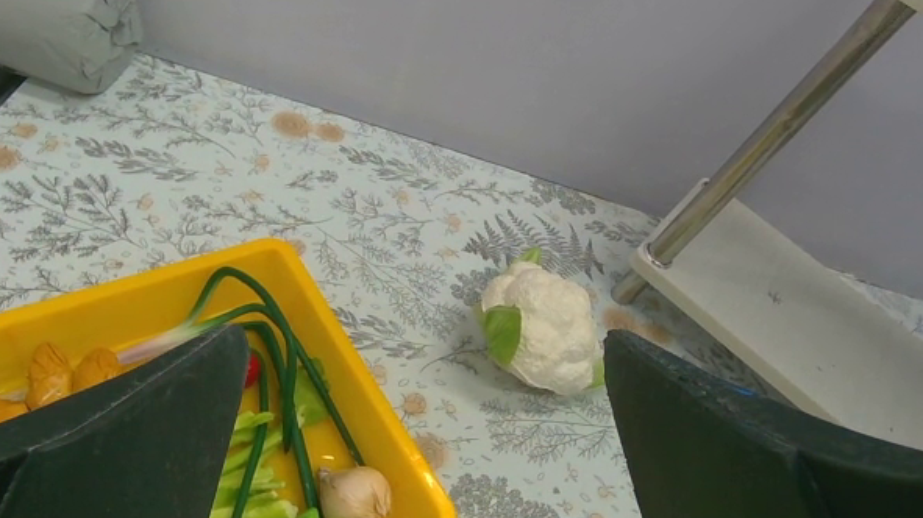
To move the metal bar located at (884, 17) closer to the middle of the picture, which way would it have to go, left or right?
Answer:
Left.
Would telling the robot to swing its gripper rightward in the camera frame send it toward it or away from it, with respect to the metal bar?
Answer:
Toward it.
